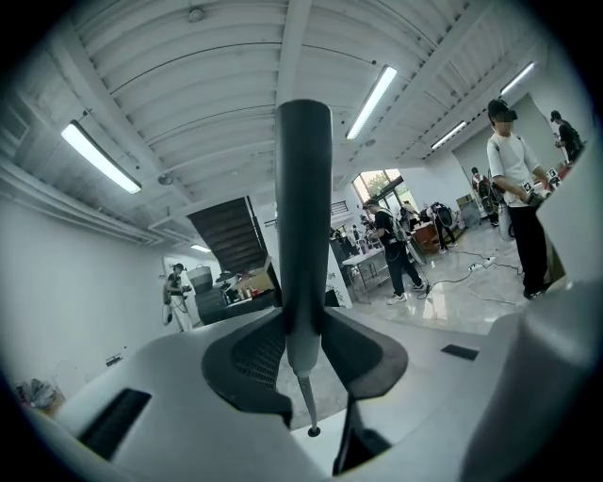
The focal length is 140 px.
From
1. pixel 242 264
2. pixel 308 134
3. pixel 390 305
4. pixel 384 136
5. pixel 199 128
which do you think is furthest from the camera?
pixel 242 264

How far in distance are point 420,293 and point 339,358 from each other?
3.446 metres

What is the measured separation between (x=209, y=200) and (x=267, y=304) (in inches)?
115.47

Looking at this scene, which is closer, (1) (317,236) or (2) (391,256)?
(1) (317,236)

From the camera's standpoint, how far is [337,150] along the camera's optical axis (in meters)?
3.630

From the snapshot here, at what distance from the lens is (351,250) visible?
4373 millimetres

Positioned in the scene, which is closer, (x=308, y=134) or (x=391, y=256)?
(x=308, y=134)

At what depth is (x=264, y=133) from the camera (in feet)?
8.037

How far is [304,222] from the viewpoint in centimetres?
8.0

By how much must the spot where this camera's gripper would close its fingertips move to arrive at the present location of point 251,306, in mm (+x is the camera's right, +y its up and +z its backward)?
(-1008, -1265, -2318)

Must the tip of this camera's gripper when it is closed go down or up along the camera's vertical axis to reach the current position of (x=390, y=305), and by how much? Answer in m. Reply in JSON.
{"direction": "down", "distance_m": 1.358}

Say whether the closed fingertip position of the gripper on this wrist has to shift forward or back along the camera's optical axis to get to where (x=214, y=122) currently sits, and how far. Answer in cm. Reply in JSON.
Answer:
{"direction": "forward", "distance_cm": 167.3}

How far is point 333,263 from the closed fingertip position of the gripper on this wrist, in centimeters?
325.6

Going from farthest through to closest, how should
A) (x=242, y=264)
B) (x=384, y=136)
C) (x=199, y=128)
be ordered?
1. (x=242, y=264)
2. (x=384, y=136)
3. (x=199, y=128)

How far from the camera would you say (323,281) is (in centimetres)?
9.5

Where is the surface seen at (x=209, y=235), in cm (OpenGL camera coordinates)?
(-313.9, 2.5, -421.8)

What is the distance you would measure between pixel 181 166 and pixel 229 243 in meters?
3.023

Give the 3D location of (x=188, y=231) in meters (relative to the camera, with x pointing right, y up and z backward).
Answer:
(-3.963, 0.187, -4.109)

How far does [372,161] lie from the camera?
4.686 metres

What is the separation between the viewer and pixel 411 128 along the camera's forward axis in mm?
3150

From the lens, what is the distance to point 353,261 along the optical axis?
136.45 inches

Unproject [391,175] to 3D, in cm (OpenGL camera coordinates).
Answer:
(383.5, 269.3, -542.1)

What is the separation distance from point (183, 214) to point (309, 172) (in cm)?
455.1

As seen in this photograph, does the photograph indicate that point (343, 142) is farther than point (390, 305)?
Yes

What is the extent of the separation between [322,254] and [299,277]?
2.1 cm

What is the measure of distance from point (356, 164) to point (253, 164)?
11.361ft

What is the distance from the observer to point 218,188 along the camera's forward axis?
130.84 inches
